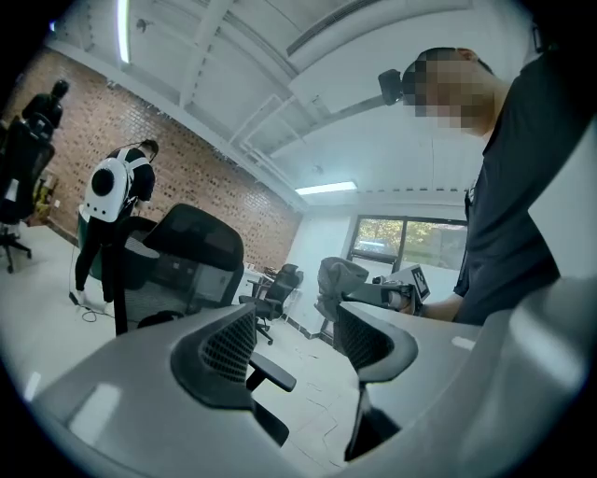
Which one is more in the foreground, point (325,313) or point (207,209)?
[A] point (207,209)
[B] point (325,313)
=> [B] point (325,313)
From point (207,209), how far is point (294,358)?
[A] 371 cm
[B] 263 cm
=> [B] 263 cm
From the camera, how far is point (294,358)?
[A] 151 cm
[B] 304 cm
=> [A] 151 cm
Has point (302,206) got more than 800 cm of space between it and the camera?
[A] Yes
[B] No
=> [B] No
